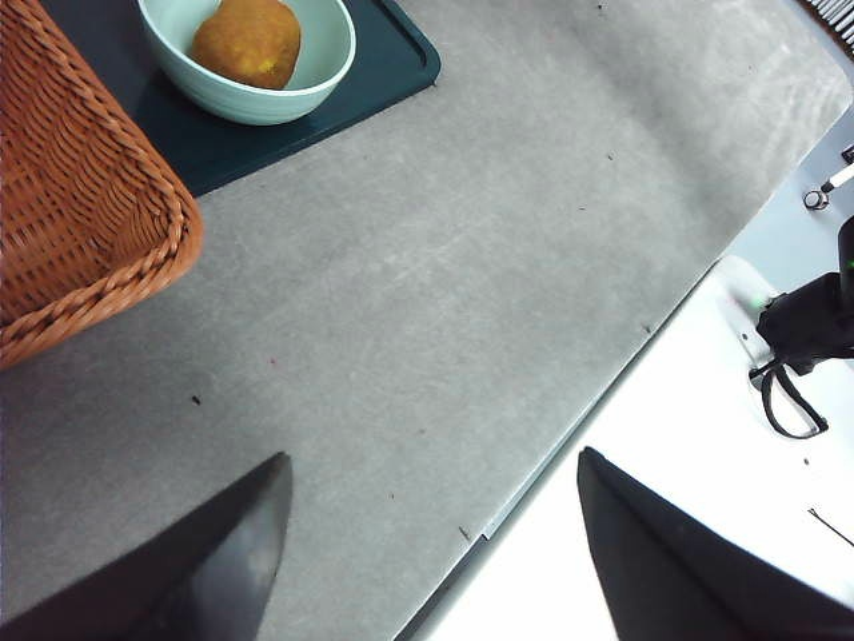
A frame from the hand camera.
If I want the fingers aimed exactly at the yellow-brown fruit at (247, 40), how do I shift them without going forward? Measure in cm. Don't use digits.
Left eleven centimetres and up ten centimetres.

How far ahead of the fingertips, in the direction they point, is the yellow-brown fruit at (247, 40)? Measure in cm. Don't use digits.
Twenty-eight centimetres.

